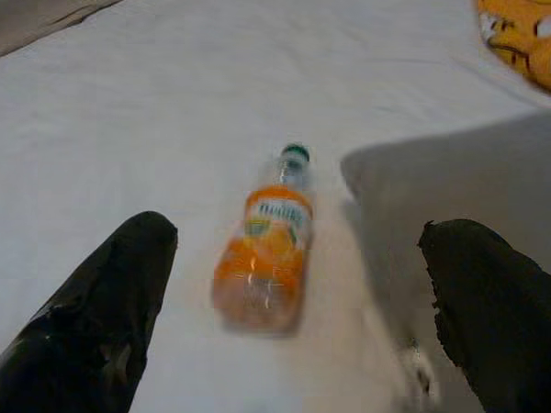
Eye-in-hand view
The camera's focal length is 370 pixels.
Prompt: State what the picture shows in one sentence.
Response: A gripper's two dark fingers are on either side of a bottle with an orange label lying on a pale surface.

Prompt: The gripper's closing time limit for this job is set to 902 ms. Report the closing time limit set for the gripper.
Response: 902 ms

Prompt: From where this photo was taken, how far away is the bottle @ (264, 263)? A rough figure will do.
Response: About 227 mm

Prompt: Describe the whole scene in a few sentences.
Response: A plastic bottle with an orange label and a green cap lies on a white cloth-like surface between two dark gripper fingers. A grey object is on the right, and part of an orange patterned item shows in the top right corner. The image is somewhat blurry.

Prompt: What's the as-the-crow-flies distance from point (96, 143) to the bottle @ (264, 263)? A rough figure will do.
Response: About 297 mm

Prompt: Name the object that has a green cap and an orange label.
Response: a plastic drink bottle

